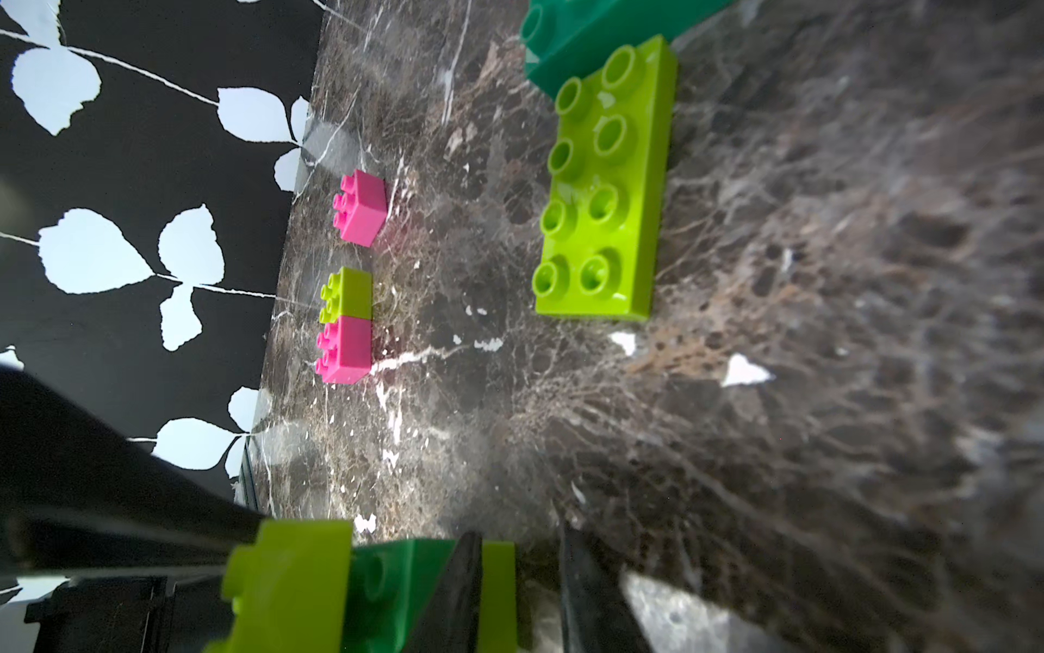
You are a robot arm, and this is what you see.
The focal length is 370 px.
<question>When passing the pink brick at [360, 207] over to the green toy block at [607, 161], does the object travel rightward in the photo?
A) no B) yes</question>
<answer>B) yes</answer>
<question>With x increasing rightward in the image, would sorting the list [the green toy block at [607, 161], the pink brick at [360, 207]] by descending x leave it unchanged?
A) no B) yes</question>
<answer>B) yes</answer>
